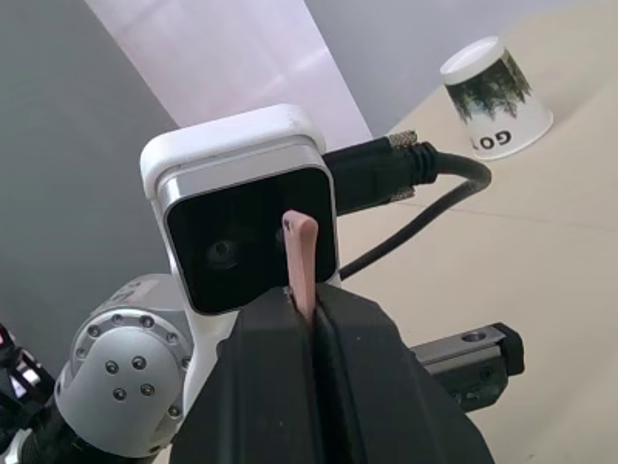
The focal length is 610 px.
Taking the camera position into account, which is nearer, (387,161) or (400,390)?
(400,390)

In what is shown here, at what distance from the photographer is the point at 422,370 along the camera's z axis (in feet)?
0.243

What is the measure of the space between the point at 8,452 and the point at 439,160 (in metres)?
0.244

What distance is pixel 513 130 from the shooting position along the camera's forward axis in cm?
56.8

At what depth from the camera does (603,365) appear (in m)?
0.325

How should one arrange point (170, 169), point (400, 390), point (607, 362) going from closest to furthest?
point (400, 390)
point (170, 169)
point (607, 362)

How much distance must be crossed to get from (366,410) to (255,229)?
91mm

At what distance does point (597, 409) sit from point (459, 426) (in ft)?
0.900

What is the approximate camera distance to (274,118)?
0.156 meters

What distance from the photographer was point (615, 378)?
1.034ft

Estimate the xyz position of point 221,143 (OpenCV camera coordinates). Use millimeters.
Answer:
(-22, -22, 149)

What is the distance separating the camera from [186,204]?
0.142m

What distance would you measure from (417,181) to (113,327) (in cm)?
13.2

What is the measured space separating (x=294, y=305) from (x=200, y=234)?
0.066 m

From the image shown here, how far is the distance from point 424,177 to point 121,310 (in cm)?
13.1

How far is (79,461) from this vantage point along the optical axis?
0.819ft

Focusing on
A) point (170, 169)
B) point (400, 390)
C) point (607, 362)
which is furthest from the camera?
point (607, 362)

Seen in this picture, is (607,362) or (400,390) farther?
(607,362)

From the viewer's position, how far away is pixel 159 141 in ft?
0.499

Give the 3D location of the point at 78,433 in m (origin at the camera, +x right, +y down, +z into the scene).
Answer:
(-0.096, 0.084, 0.242)

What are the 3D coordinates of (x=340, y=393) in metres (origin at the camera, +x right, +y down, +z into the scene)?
(0.003, 0.018, 0.068)

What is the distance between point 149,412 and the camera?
242 millimetres
